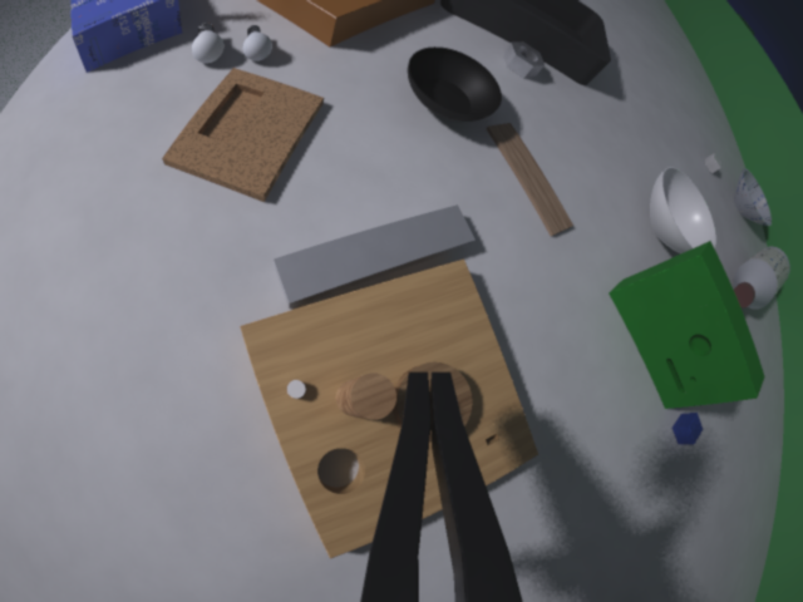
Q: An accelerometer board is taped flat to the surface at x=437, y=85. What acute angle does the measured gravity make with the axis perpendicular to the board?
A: 1 degree
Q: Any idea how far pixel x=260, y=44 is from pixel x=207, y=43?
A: 0.04 m
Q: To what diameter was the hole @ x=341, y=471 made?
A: 0.03 m
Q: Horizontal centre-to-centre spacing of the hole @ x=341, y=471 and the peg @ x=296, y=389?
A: 0.05 m
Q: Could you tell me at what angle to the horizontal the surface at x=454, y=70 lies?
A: 49 degrees
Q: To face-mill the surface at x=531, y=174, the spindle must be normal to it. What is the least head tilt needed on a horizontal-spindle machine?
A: 90 degrees
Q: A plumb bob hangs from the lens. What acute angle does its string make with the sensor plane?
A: 67 degrees
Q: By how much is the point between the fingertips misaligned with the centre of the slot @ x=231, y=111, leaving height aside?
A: 0.22 m
